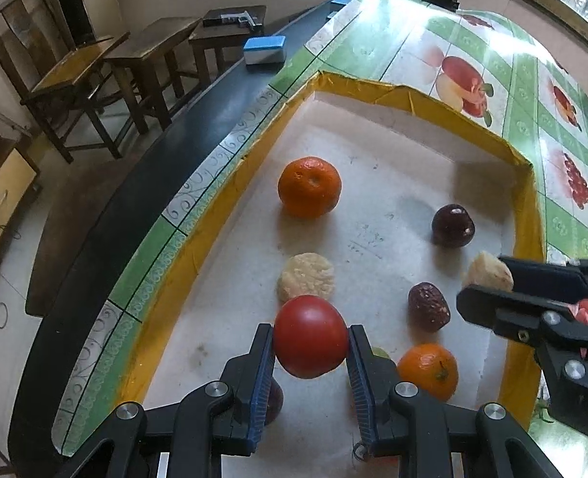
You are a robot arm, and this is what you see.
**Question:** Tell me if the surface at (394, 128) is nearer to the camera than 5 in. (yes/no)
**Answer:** No.

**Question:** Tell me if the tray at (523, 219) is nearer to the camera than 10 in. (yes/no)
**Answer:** Yes.

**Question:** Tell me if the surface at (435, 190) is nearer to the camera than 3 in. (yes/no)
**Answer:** No.

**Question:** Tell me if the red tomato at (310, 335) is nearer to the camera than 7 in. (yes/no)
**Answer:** Yes.

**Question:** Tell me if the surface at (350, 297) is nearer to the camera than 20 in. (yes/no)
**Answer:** Yes.

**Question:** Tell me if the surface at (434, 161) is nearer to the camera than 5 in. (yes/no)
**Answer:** No.

